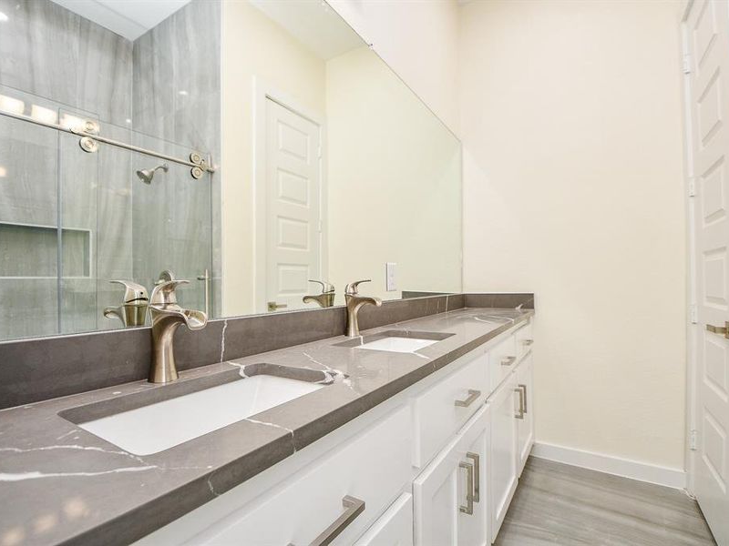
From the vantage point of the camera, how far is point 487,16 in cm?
247

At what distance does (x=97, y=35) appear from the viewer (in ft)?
2.51

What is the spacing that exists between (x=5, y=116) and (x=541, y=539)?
2052 millimetres

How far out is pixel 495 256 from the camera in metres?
2.43

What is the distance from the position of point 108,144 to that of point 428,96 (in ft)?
5.93

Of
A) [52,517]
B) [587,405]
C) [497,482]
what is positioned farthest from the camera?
[587,405]

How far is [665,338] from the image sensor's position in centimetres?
198

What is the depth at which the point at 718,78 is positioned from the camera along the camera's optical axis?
4.86 feet

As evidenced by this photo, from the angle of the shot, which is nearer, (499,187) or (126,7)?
(126,7)

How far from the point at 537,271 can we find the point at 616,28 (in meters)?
1.37

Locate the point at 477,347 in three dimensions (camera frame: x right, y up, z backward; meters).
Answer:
(0.35, -0.23, -1.19)

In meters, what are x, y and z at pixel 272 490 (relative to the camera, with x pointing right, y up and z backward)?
(-0.11, -0.27, -0.47)

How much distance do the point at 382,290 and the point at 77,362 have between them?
1201 millimetres

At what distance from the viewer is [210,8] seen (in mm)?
995

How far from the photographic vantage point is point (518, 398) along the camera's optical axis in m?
1.78

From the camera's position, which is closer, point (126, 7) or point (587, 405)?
point (126, 7)

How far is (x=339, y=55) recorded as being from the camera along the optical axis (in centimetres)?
145

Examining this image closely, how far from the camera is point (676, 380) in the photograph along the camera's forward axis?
1954 mm

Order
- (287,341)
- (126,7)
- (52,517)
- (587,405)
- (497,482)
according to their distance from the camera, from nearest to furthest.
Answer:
(52,517)
(126,7)
(287,341)
(497,482)
(587,405)

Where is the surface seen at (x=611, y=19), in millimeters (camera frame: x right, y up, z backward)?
(1343, 1378, -2105)

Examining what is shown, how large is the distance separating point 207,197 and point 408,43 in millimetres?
1521

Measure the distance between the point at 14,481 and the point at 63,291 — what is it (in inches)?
16.6

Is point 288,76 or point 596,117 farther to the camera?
point 596,117
